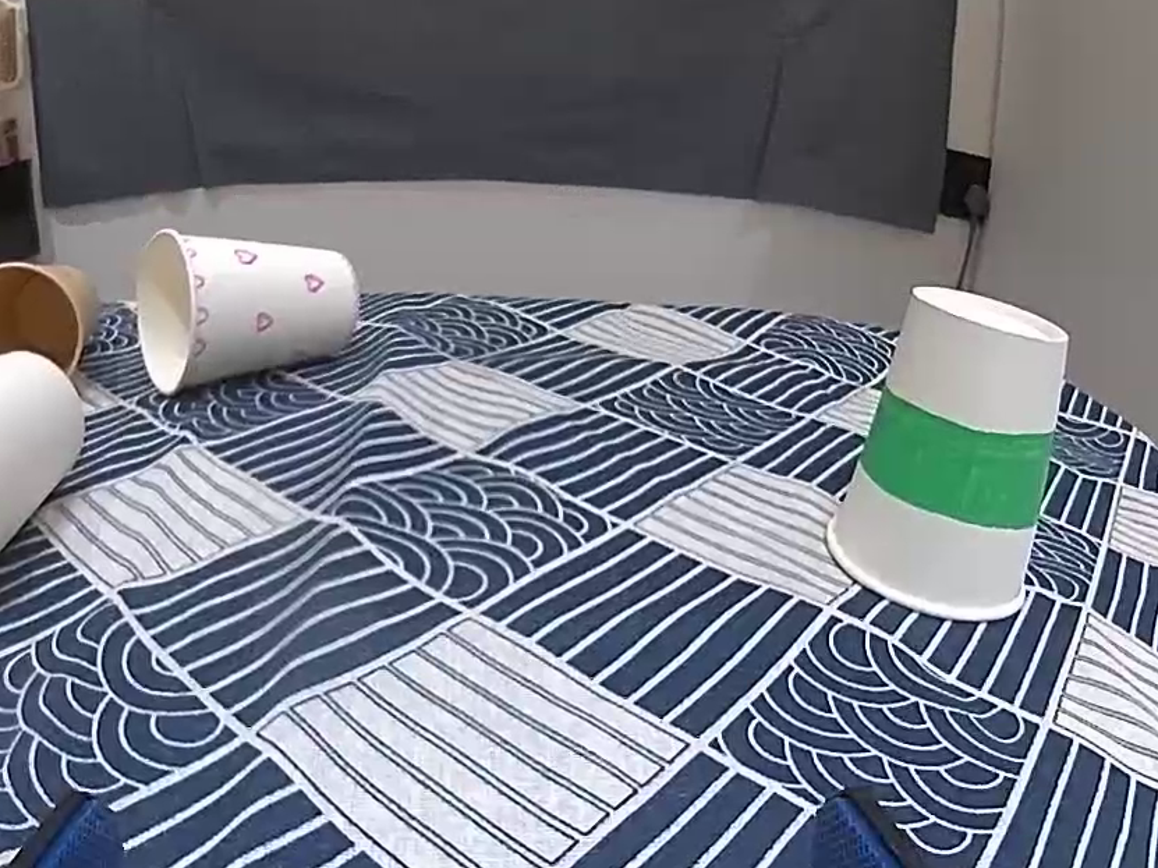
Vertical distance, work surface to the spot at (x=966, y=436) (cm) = 5.8
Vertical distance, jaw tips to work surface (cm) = 4.3
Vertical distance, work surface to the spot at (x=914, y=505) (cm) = 3.2
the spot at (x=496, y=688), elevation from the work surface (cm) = 0.0
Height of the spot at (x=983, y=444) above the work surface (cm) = 5.7
